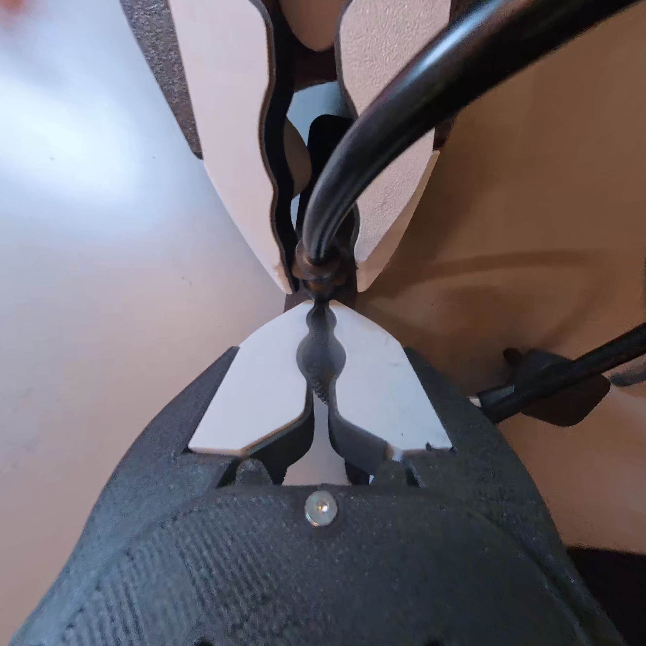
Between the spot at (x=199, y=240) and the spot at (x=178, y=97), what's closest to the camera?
The spot at (x=178, y=97)

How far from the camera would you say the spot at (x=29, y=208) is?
16.4 cm

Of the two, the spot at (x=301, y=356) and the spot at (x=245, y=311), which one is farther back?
The spot at (x=245, y=311)

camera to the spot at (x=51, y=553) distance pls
17.5 cm

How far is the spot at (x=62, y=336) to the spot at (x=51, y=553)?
14.1 cm

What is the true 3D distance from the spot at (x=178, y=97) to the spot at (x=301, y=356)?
8.6 cm

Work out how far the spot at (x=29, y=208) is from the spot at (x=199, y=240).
10.2 cm

